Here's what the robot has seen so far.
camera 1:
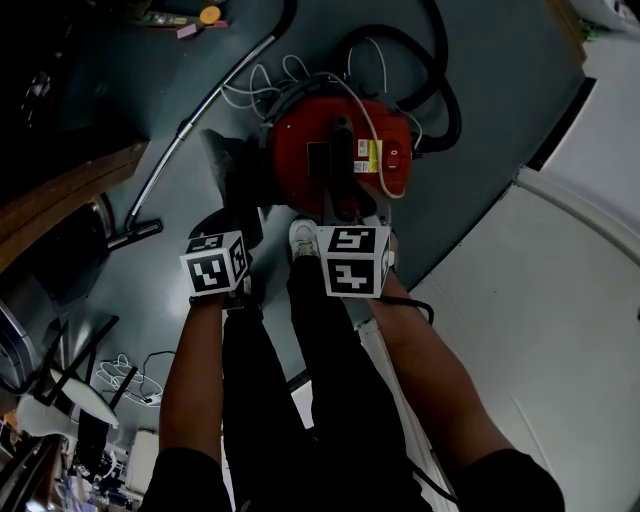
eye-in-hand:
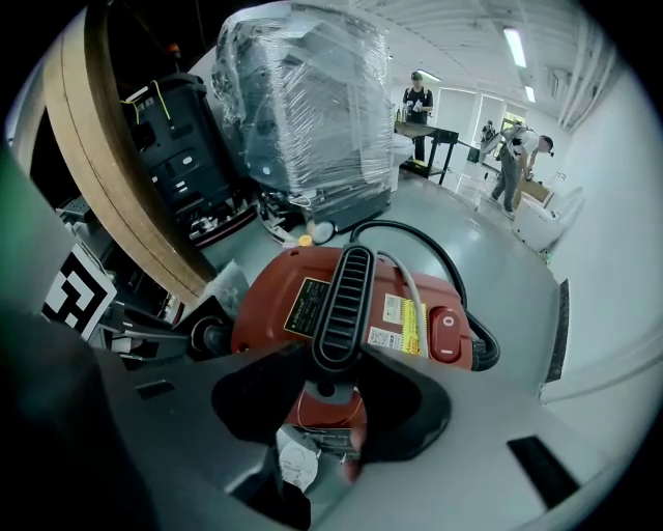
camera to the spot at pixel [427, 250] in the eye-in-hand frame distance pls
75.3 cm
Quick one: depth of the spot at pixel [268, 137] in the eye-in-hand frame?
43.2 cm
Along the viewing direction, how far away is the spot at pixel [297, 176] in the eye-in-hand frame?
52.7 cm
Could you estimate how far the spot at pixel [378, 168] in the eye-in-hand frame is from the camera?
68.0 cm
